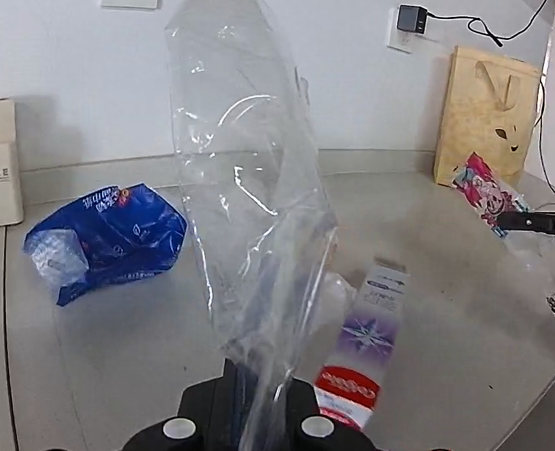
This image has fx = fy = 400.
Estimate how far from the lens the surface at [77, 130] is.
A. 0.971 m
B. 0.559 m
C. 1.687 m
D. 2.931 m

B. 0.559 m

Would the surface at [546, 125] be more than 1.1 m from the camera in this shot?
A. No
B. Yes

B. Yes

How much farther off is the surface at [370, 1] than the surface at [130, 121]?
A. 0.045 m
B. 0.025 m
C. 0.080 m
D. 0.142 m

D. 0.142 m

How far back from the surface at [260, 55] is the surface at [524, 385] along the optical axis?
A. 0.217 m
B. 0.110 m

A. 0.217 m

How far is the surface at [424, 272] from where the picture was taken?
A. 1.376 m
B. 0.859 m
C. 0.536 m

C. 0.536 m

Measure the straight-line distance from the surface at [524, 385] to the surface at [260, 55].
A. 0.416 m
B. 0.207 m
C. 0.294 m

A. 0.416 m

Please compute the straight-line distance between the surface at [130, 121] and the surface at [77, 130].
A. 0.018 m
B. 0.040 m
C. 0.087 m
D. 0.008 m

C. 0.087 m

